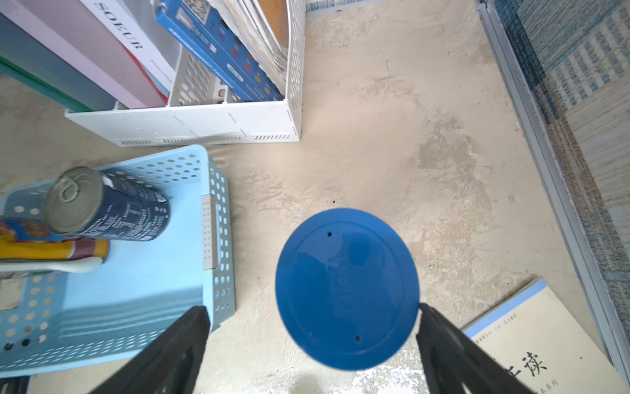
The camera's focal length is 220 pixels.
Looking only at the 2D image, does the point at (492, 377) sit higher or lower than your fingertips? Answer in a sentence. The point at (492, 377) is lower in the 2D image.
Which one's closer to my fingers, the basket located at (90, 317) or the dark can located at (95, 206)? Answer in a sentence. The closer one is the dark can.
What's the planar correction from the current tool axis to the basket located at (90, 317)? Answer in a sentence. To line the gripper up with the basket located at (90, 317) in its own frame, it should move 327 mm left and 208 mm down.
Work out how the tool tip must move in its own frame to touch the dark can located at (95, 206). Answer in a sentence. Shift 247 mm left, 34 mm down and 154 mm forward.
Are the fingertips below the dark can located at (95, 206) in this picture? Yes.
